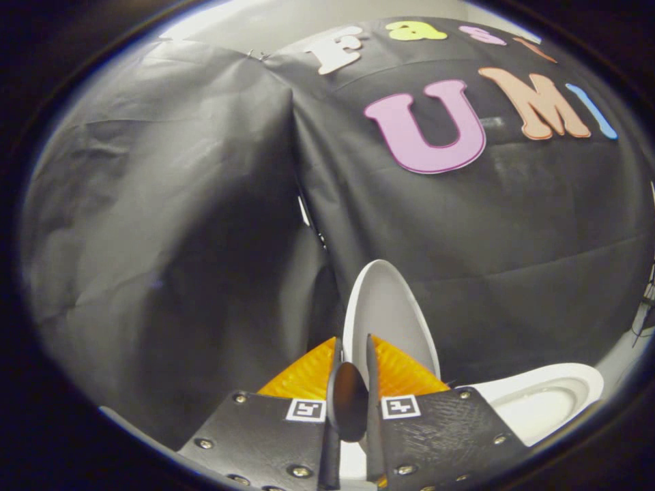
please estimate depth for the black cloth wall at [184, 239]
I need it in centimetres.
30.5 cm
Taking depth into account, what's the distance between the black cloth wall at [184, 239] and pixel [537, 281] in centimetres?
86.6 cm
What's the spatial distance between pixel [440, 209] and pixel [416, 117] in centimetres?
31.2 cm
